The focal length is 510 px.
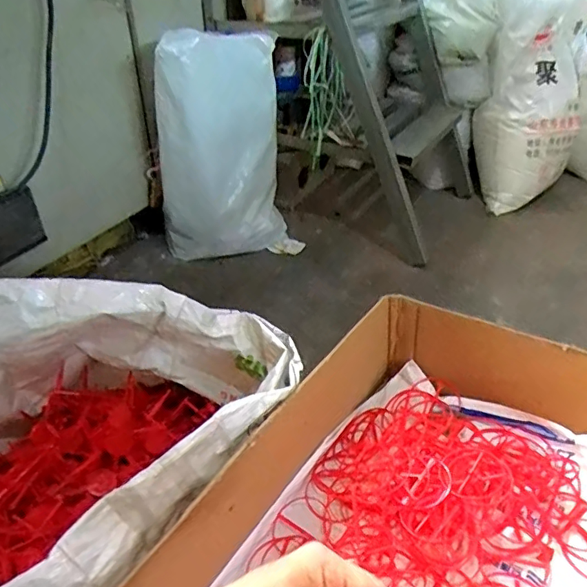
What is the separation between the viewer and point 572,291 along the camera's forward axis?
138.8cm

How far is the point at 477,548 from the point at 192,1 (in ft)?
4.70

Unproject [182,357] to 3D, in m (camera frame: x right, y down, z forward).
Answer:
(-0.186, 0.107, 0.850)

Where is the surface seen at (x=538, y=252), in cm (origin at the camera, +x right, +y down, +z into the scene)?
(73.9, -12.4, 153.8)

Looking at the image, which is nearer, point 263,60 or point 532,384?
point 532,384

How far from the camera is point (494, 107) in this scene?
5.430 feet

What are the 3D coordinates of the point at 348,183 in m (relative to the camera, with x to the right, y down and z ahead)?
(0.210, -0.422, 1.956)

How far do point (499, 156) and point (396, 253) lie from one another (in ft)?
1.71

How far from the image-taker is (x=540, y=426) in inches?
33.05

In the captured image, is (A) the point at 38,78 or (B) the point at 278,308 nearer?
(A) the point at 38,78

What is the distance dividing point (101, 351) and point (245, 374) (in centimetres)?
26.6

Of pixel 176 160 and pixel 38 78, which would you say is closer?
pixel 38 78

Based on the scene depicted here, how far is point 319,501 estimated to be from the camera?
758mm

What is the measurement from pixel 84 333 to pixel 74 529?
0.37m

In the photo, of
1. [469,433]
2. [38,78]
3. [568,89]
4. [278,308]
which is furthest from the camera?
[568,89]

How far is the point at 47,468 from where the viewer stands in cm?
81.6

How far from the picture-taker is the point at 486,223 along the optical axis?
5.513 feet

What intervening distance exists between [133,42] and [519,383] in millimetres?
1196

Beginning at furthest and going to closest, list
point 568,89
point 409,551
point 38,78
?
point 568,89
point 38,78
point 409,551

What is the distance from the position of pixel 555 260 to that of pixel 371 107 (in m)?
0.71

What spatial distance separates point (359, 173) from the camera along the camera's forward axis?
193.5 centimetres

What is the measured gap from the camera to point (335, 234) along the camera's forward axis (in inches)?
62.31

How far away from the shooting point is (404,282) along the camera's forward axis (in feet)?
4.70
